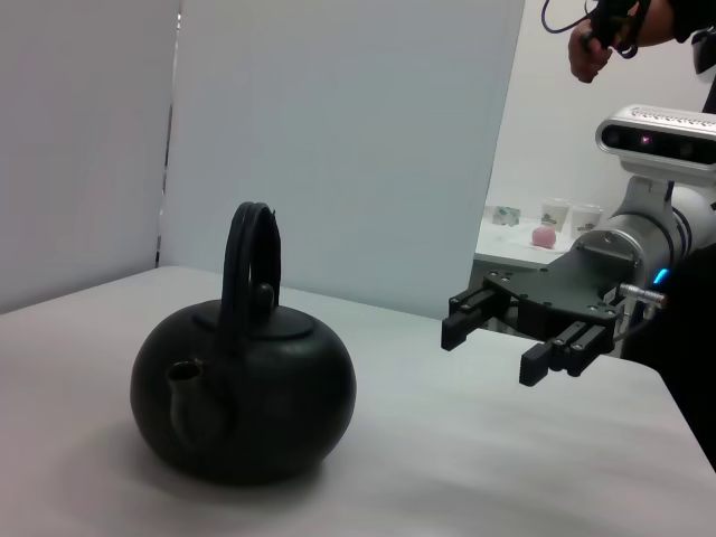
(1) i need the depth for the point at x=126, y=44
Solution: approx. 719 mm
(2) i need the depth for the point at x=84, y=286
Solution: approx. 728 mm
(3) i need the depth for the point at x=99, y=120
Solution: approx. 696 mm
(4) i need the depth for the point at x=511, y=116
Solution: approx. 1935 mm
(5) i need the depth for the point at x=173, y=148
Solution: approx. 847 mm
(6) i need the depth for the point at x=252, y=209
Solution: approx. 385 mm
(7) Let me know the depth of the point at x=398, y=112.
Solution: approx. 781 mm
